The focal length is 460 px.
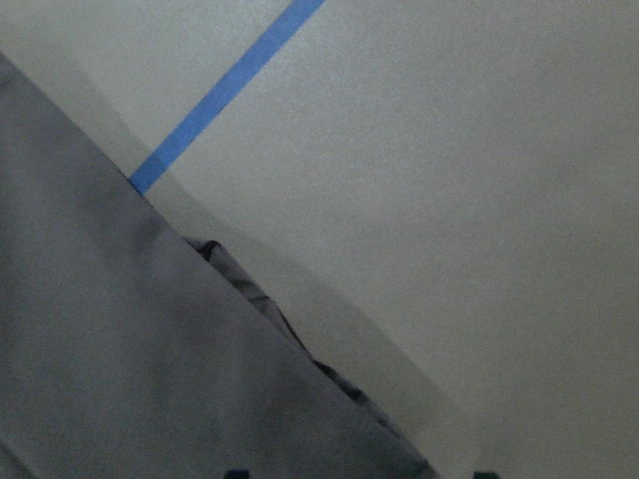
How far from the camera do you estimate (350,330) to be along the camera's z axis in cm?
16.8

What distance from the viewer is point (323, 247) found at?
17.4cm

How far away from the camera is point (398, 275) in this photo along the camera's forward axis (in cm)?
16.7

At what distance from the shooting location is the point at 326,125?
0.179m

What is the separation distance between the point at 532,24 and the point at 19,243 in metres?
0.226

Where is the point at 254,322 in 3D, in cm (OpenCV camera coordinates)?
(-2.5, 3.2, 17.7)

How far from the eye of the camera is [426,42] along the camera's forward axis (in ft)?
0.570

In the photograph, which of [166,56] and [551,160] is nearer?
[551,160]

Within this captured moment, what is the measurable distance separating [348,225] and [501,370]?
0.073m

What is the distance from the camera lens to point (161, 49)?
0.659 feet

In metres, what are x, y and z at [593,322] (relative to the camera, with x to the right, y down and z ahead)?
(0.089, 0.028, 0.150)

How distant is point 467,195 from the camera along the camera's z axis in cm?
16.4

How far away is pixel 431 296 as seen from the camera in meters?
0.163

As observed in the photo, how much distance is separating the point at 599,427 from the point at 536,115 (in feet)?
0.346

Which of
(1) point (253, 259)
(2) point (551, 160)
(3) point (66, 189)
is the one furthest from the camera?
(3) point (66, 189)

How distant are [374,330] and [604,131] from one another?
0.342ft

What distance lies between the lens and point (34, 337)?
19.6 cm

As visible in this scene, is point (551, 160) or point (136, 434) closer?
point (551, 160)

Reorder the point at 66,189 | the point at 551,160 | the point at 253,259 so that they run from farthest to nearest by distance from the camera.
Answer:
1. the point at 66,189
2. the point at 253,259
3. the point at 551,160

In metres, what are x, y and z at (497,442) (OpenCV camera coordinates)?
(0.059, 0.068, 0.153)

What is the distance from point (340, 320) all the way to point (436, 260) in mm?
41

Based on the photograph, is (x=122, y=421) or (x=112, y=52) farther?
(x=112, y=52)

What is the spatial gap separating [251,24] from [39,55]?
106 mm
